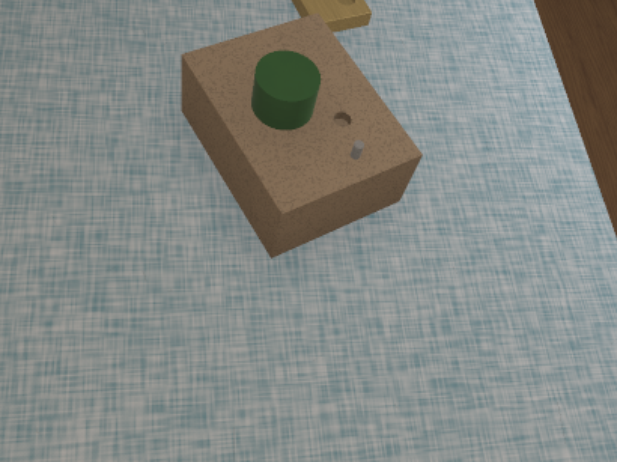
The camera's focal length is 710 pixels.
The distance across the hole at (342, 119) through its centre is 1.5cm.
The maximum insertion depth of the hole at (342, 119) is 0.8cm.
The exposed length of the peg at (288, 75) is 3.5cm.
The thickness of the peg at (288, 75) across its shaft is 5.1cm.
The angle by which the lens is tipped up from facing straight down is 31°.
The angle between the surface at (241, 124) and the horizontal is 0°.
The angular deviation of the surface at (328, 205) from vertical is 0°.
